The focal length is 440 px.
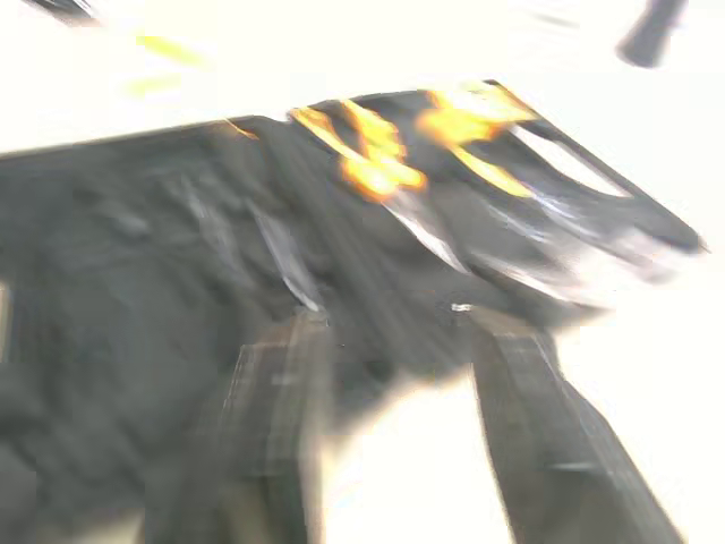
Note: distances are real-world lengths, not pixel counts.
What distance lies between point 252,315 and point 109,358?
0.197 ft

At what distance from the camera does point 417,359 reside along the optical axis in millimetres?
181

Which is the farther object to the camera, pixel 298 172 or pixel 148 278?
pixel 298 172

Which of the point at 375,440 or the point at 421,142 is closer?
the point at 375,440

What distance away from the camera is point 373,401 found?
0.183 metres

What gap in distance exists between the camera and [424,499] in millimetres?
161

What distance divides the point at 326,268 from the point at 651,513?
17.8cm

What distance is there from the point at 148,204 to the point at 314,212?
93mm

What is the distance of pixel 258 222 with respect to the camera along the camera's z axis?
239 millimetres

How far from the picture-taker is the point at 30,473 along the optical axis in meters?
0.151

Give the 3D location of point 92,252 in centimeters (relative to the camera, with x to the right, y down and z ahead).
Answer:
(-13.7, -1.1, 22.2)

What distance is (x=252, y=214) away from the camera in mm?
244

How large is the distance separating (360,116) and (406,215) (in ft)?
0.339

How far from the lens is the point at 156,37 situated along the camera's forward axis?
1.460ft

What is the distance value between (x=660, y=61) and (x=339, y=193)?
42.5cm

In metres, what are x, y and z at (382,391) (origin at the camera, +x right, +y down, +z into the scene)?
(0.008, 0.048, 0.180)

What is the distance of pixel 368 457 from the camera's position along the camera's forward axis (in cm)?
17.0

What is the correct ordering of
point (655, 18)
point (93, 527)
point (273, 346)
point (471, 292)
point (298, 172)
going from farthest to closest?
point (655, 18), point (298, 172), point (471, 292), point (93, 527), point (273, 346)

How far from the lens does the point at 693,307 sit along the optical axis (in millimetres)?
233

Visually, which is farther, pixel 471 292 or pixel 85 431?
pixel 471 292

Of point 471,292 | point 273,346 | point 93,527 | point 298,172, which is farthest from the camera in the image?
point 298,172

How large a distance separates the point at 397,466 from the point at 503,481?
106mm

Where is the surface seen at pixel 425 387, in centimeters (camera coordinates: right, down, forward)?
(2.7, 4.8, 18.8)
